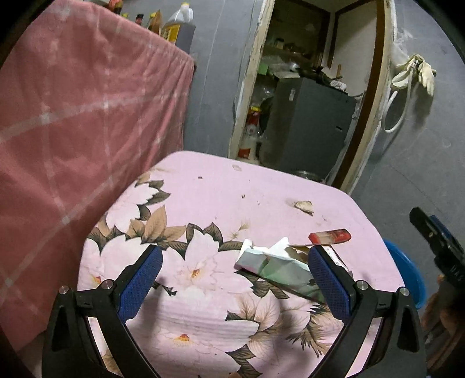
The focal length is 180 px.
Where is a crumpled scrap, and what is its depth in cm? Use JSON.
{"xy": [304, 206], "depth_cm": 29.5}
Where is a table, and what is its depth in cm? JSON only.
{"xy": [203, 203], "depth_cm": 24.1}
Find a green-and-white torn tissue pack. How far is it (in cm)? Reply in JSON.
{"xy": [273, 265], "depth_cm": 14.8}
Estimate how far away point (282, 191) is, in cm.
32.3
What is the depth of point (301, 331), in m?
0.12
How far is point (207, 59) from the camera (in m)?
0.56
